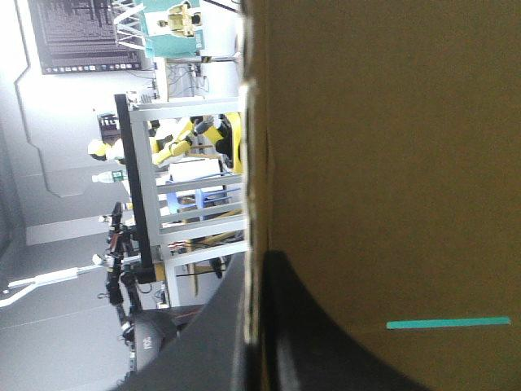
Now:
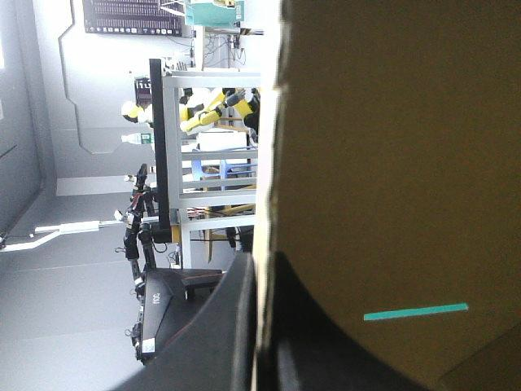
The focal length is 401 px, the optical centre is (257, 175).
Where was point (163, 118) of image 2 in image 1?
[134, 153]
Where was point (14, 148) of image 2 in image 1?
out of view
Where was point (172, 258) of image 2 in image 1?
[159, 297]
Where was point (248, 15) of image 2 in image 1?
[208, 43]
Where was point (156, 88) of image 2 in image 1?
[124, 123]
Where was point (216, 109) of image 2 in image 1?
[186, 138]
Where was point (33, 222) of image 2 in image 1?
[6, 277]
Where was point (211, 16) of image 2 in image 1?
[171, 47]
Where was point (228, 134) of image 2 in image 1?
[200, 162]
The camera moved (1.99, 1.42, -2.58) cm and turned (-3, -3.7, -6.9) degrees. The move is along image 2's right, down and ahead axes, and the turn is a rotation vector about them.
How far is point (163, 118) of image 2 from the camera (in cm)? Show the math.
Same point in image 1: (134, 153)
Lens distortion: small
Corrected for the turn = (134, 153) rotated by (3, 3.7, 6.9) degrees = (166, 120)
Disparity in x = 166 - 163 = 3 px, too small to triangulate
Depth ≈ 179.8 cm
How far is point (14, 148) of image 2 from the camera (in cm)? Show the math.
Same point in image 1: out of view, so can't triangulate
Depth ≈ 456.8 cm
